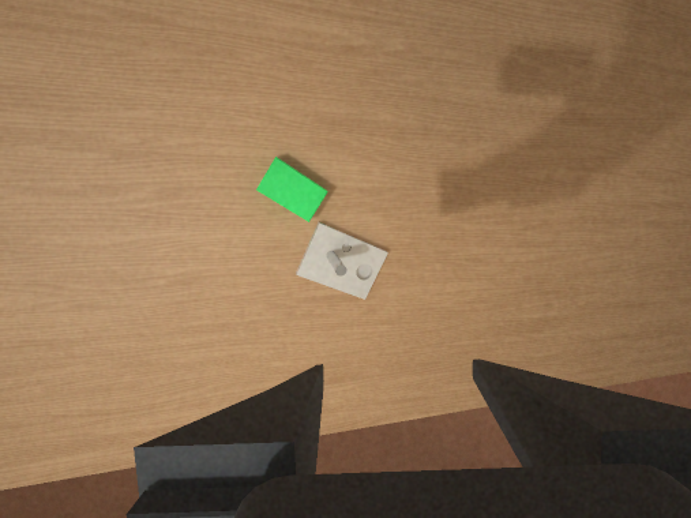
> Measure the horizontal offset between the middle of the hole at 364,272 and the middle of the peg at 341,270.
4.6 centimetres
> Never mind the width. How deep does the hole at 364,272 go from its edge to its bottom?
0.7 centimetres
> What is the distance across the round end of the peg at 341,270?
1.1 centimetres
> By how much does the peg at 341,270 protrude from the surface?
5.5 centimetres
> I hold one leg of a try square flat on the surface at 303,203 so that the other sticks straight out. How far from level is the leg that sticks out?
90°
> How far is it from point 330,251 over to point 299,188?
7.6 centimetres
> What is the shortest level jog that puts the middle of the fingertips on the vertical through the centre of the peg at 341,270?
1.7 centimetres
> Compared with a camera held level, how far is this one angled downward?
69°
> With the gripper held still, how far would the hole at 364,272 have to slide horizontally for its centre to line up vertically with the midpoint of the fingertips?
6.3 centimetres
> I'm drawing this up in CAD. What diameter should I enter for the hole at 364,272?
2.0 centimetres
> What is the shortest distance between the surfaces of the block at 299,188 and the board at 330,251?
1.2 centimetres
